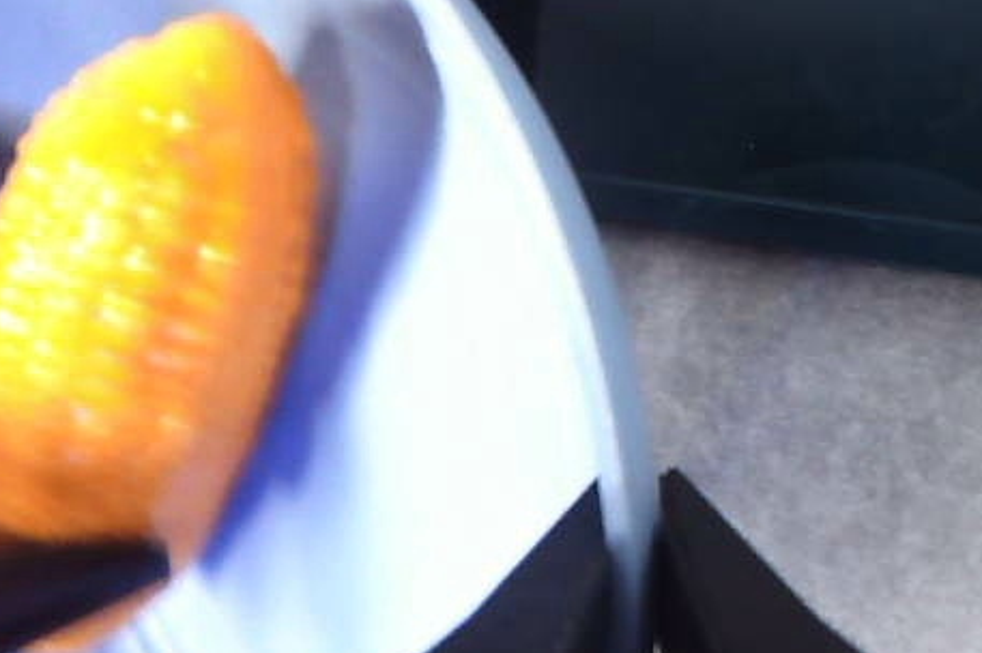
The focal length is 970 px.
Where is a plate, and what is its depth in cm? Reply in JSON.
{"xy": [458, 398], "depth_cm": 14.1}
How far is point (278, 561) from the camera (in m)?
0.169
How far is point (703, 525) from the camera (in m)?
0.103
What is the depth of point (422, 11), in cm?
10.4
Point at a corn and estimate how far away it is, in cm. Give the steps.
Position in the image: (138, 282)
Opposite edges: (90, 538), (188, 21)
Span in the image = √((188 - 90)² + (538 - 21)²) = 526 px
Physical span ≈ 8.0 cm
Distance = focal length × physical span / span in the image = 970 × 8.0 / 526 = 14.8 cm
